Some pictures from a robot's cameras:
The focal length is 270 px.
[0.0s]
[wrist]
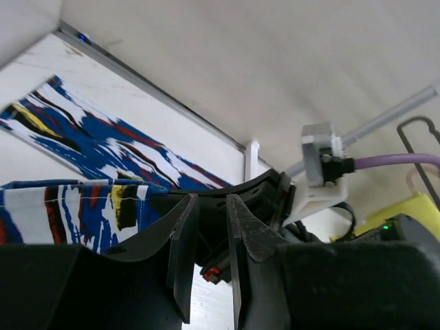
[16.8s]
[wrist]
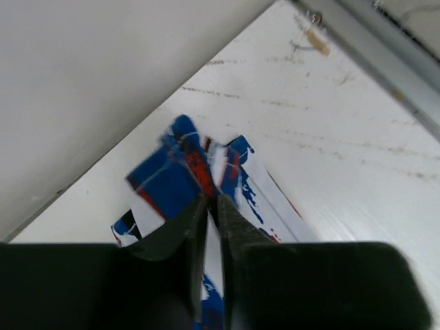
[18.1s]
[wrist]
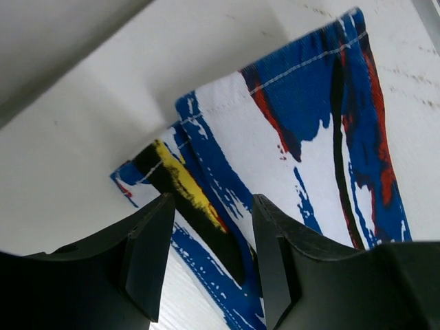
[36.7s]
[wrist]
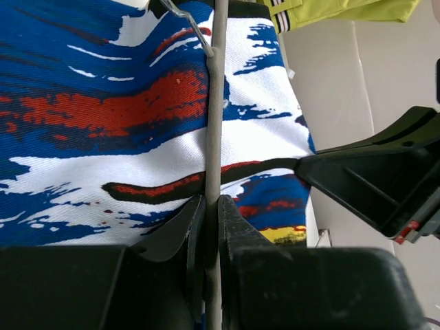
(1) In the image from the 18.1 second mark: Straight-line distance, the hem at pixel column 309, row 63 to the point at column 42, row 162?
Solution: 7.6 inches
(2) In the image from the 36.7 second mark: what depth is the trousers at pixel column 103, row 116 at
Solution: 5.5 inches
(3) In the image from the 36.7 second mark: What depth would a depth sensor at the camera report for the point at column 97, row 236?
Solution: 4.9 inches
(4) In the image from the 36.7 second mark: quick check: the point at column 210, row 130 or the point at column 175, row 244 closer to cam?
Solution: the point at column 175, row 244
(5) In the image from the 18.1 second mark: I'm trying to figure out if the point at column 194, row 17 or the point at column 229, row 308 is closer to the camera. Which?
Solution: the point at column 194, row 17
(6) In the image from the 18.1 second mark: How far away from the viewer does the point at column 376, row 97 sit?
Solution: 8.7 inches
